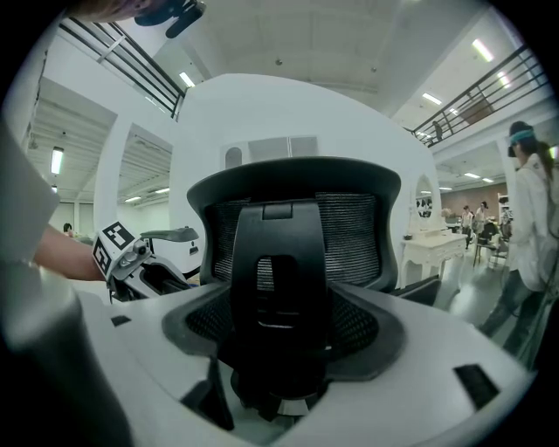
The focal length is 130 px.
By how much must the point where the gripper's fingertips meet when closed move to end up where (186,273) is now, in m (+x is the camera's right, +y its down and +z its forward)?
(-0.863, 0.457, 0.921)

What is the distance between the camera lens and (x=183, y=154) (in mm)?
1522

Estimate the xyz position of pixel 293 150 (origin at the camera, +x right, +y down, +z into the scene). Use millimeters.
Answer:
(149, -724, 1295)

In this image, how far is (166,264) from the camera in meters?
0.214

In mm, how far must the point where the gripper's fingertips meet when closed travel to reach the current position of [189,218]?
1802

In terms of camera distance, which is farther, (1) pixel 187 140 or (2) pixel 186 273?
(1) pixel 187 140

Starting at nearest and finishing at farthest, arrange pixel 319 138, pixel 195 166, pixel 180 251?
pixel 180 251 → pixel 319 138 → pixel 195 166

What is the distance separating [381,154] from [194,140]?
2423 mm

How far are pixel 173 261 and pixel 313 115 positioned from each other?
2.060 m

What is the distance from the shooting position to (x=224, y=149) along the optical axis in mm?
1213

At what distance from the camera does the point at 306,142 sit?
1220mm

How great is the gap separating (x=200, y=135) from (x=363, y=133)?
209.2cm

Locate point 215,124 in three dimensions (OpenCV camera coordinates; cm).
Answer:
(-84.6, -124.6, 141.0)

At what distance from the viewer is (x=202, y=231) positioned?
1455mm

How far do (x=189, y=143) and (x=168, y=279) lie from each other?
6.714 feet

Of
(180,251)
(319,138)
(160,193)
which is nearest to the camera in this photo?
(180,251)

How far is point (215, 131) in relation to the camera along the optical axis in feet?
4.614

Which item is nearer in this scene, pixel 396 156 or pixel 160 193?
pixel 396 156

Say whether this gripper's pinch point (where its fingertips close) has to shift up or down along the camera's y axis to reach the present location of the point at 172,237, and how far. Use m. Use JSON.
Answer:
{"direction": "down", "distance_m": 0.109}

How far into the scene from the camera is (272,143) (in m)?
1.225

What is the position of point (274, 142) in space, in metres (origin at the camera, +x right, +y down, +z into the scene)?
(-0.051, -0.770, 1.218)

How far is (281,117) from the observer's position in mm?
1273

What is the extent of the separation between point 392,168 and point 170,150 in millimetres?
3212

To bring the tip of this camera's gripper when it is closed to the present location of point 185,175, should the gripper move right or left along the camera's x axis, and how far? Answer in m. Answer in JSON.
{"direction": "left", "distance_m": 1.260}

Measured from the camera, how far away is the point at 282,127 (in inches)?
49.97

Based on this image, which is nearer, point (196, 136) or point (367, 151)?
point (367, 151)

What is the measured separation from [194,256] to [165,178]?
11.346 feet
